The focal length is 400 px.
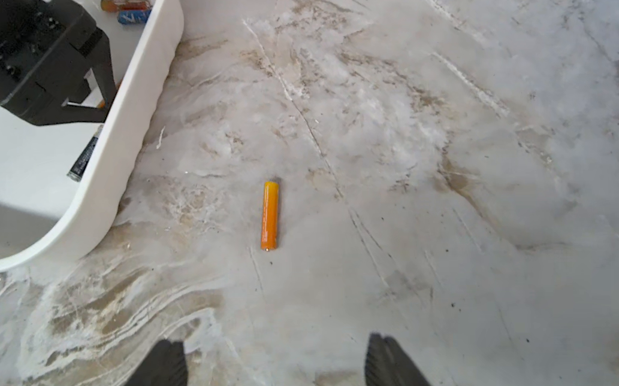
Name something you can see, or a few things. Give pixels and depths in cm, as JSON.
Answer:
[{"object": "loose battery", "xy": [269, 216], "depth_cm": 27.1}, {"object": "box", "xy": [119, 139], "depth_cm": 24.3}, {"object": "bare desk", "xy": [518, 146], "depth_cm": 29.2}]

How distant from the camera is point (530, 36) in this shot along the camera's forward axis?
0.317 meters

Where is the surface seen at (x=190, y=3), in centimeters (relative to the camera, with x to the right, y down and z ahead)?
(-10.7, -15.8, 33.4)

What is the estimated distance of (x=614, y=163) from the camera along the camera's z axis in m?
0.288

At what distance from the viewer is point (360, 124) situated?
0.299m

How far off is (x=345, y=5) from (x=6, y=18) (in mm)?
245

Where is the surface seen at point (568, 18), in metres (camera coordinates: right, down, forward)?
(0.204, -0.131, 0.321)

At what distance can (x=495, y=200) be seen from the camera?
282mm

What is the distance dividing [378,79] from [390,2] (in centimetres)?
7.2

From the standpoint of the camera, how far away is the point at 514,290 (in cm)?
26.7

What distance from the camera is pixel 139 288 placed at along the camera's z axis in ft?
0.880

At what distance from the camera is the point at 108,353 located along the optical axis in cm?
25.8

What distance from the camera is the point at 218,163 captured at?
0.956ft

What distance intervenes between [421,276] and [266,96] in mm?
161

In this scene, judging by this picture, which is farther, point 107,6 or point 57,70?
point 107,6

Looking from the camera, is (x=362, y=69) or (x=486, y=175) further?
(x=362, y=69)

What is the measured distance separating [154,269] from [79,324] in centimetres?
5.5

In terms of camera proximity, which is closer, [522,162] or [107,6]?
[522,162]
